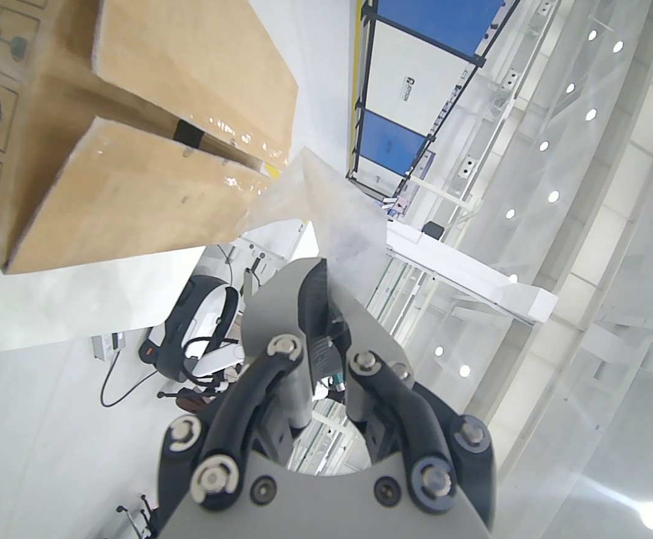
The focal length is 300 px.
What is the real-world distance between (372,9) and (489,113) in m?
4.60

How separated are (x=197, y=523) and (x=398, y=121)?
4360mm

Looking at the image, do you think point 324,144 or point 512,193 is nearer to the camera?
point 324,144

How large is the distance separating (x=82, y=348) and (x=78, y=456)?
0.97m

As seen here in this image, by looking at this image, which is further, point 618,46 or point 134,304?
point 618,46

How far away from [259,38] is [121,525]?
4.71m

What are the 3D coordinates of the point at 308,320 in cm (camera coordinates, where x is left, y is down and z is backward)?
(0.7, 1.9, -11.1)

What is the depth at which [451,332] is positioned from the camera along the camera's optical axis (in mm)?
7437

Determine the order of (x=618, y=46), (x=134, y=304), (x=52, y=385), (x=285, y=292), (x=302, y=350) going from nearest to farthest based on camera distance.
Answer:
(x=302, y=350)
(x=285, y=292)
(x=134, y=304)
(x=52, y=385)
(x=618, y=46)

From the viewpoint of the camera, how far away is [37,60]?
137 mm

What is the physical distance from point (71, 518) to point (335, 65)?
4.29 m

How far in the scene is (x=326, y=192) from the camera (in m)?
0.14

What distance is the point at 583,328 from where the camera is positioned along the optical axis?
5154 millimetres

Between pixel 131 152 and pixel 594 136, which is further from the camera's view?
pixel 594 136

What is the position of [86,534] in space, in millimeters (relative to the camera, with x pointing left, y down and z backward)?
(2156, 2361, -2300)

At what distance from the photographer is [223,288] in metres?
2.04

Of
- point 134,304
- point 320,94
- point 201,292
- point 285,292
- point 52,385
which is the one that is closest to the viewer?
point 285,292

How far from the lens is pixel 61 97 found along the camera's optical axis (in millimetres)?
155

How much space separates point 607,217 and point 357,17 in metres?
5.57

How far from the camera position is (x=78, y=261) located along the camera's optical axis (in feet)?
0.68

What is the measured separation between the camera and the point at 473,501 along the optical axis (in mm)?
59

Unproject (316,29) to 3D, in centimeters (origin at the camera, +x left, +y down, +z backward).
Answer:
(7.6, -164.0, -201.6)

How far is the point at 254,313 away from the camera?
108mm
